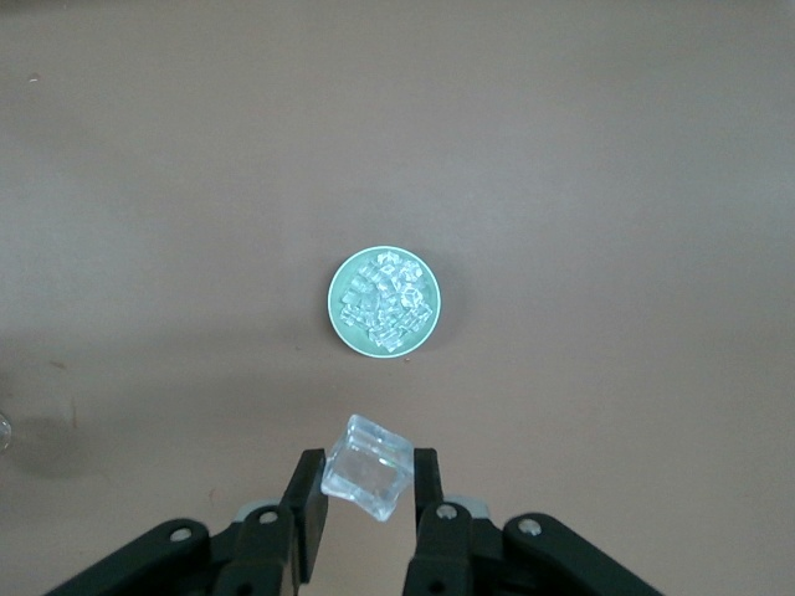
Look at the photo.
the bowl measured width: 13.7 cm
